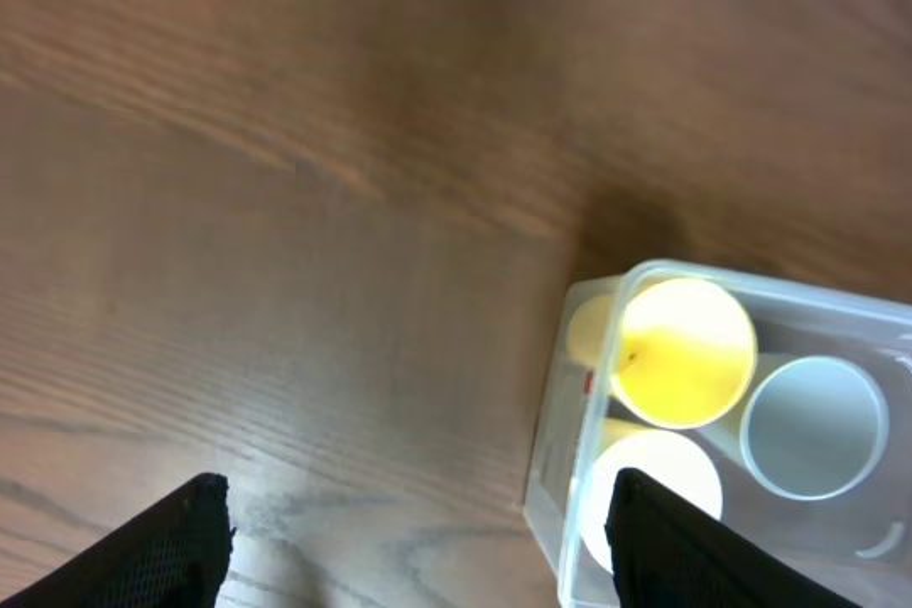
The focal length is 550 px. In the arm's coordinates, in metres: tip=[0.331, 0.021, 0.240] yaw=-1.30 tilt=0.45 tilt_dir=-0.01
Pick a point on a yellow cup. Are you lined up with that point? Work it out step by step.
Yellow cup: pixel (686, 353)
Spot straight below the gripper: (354, 347)
Offset right in the picture ≈ 0.181 m
Offset up in the picture ≈ 0.003 m
Picture right, in the arm's axes = (cos(yaw), sin(yaw)) = (cos(-1.30), sin(-1.30)) = (0.267, -0.964)
Picture up, in the arm's axes = (-sin(yaw), cos(yaw)) = (0.964, 0.267)
Move = offset right × picture right + offset up × picture up = 0.181 × (0.267, -0.964) + 0.003 × (0.964, 0.267) = (0.051, -0.174) m
Target = tip + move = (0.331, 0.021) + (0.051, -0.174) = (0.382, -0.153) m
Length of the move = √(0.051² + (-0.174)²) = 0.181 m
Lined up (within 0.02 m)? 0.181 ≥ 0.02, so no
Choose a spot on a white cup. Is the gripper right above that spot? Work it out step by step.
White cup: pixel (803, 431)
Spot straight below the gripper: (354, 347)
Offset right in the picture ≈ 0.251 m
Offset up in the picture ≈ -0.042 m
Picture right, in the arm's axes = (cos(yaw), sin(yaw)) = (cos(-1.30), sin(-1.30)) = (0.267, -0.964)
Picture up, in the arm's axes = (-sin(yaw), cos(yaw)) = (0.964, 0.267)
Move = offset right × picture right + offset up × picture up = 0.251 × (0.267, -0.964) + (-0.042) × (0.964, 0.267) = (0.027, -0.253) m
Target = tip + move = (0.331, 0.021) + (0.027, -0.253) = (0.358, -0.232) m
Length of the move = √(0.027² + (-0.253)²) = 0.254 m
Lined up (within 0.02 m)? 0.254 ≥ 0.02, so no
